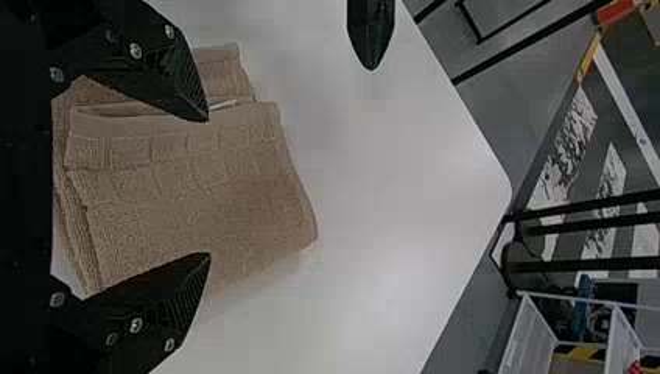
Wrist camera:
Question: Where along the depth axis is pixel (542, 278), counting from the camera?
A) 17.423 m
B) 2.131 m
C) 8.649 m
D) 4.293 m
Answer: B) 2.131 m

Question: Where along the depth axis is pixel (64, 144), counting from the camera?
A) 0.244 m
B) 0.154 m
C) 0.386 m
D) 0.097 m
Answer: A) 0.244 m

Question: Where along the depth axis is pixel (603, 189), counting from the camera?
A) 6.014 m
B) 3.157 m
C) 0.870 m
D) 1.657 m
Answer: B) 3.157 m

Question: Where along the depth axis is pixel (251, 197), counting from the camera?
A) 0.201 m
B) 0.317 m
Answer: B) 0.317 m

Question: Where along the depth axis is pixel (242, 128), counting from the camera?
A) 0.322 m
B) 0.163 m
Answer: A) 0.322 m

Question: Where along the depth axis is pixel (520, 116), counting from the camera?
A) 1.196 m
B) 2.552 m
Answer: B) 2.552 m

